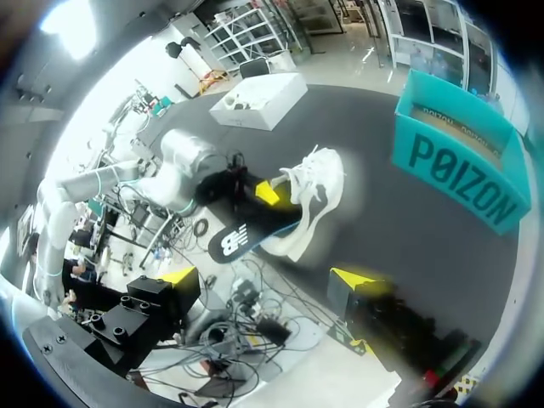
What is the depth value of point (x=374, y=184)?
14.5 inches
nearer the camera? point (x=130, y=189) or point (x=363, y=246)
Point (x=363, y=246)
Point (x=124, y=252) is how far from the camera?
95.2 inches
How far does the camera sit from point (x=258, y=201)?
12.5 inches
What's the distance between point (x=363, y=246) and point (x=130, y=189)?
23.6 inches
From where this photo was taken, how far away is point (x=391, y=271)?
10.8 inches
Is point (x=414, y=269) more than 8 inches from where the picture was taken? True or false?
True
